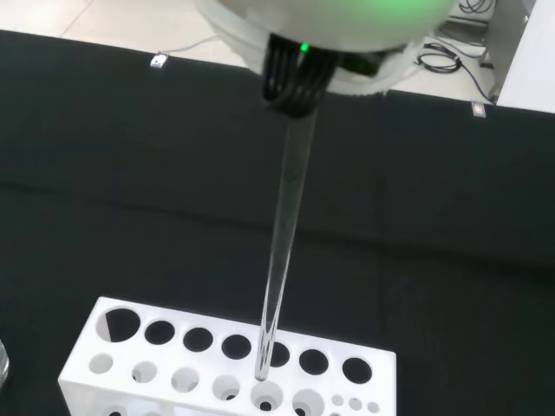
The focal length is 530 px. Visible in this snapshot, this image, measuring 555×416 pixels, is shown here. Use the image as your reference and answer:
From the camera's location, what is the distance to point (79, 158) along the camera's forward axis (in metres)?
0.651

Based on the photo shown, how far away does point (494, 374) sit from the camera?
490mm

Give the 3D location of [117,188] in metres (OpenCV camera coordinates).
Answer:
(-0.189, -0.023, 0.619)

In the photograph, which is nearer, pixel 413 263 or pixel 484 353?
pixel 484 353

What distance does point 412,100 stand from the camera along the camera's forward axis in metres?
0.825

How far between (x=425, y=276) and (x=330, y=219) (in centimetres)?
12.3

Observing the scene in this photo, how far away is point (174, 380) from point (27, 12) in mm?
2468

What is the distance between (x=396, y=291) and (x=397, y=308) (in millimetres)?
22

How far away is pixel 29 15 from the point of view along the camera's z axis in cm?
236.0

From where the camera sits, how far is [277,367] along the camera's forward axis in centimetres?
37.6

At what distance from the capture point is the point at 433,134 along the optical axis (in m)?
0.762

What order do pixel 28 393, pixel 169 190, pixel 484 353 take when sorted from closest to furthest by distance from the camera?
pixel 28 393 < pixel 484 353 < pixel 169 190

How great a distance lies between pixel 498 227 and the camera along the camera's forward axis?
634 millimetres

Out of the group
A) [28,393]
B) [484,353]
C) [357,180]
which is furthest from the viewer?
[357,180]

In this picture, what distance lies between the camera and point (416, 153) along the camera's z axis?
0.725m

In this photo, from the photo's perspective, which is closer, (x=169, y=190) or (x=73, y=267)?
(x=73, y=267)

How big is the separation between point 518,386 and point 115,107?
1.934 ft

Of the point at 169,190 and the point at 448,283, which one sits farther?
the point at 169,190

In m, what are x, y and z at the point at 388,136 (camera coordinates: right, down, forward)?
(0.153, -0.101, 0.748)

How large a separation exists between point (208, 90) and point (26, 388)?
0.488 m

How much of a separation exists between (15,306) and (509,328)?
47.4 centimetres

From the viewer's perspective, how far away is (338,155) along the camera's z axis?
0.705m

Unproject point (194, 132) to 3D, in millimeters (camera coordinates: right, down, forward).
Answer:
(-115, -102, 712)
